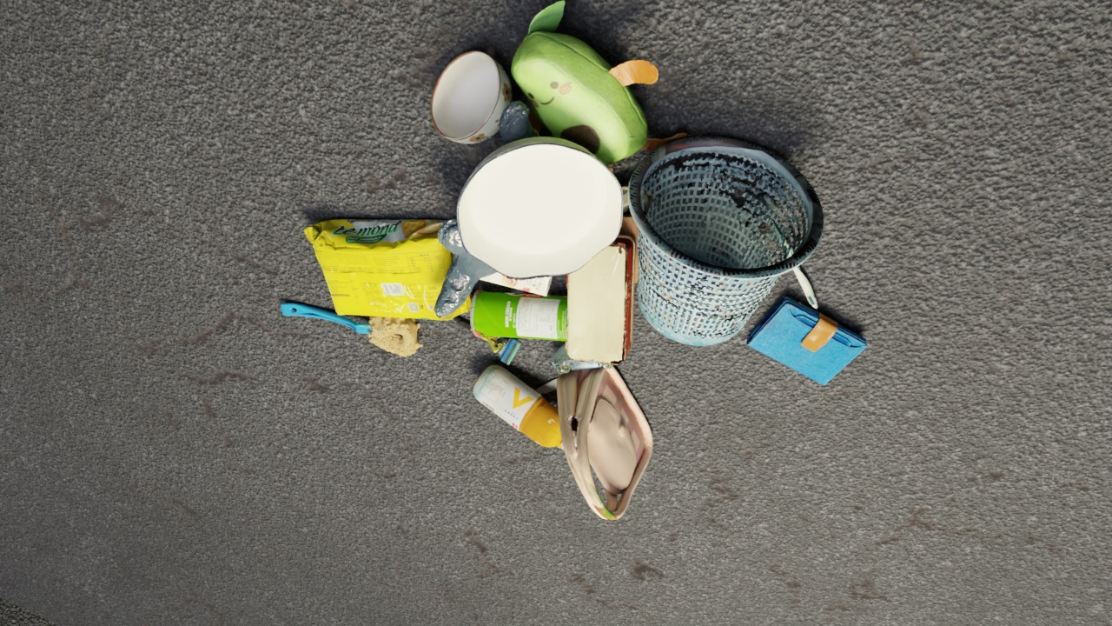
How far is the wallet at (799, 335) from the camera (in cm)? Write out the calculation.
Edges: (764, 318), (849, 363)
Physical size across the line of sight: about 13.5 cm
Size in the image = sqrt((849 - 764)^2 + (363 - 318)^2) = 96 px
Focal length: about 800 px
Distance from the camera = focal length * physical size / size in the image = 800 * 13.5 / 96 = 112.5 cm
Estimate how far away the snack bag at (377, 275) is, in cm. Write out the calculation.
Edges: (304, 229), (468, 310)
Physical size across the line of sight: about 27.7 cm
Size in the image = sqrt((468 - 304)^2 + (310 - 229)^2) = 183 px
Distance from the camera = focal length * physical size / size in the image = 800 * 27.7 / 183 = 121.1 cm
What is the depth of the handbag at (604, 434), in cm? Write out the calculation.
Edges: (563, 374), (621, 516)
Physical size across the line of sight: about 23.2 cm
Size in the image = sqrt((621 - 563)^2 + (516 - 374)^2) = 153 px
Distance from the camera = focal length * physical size / size in the image = 800 * 23.2 / 153 = 121.3 cm
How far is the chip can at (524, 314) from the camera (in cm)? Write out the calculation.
Edges: (469, 312), (567, 318)
Physical size across the line of sight: about 14.6 cm
Size in the image = sqrt((567 - 469)^2 + (318 - 312)^2) = 98 px
Distance from the camera = focal length * physical size / size in the image = 800 * 14.6 / 98 = 119.2 cm
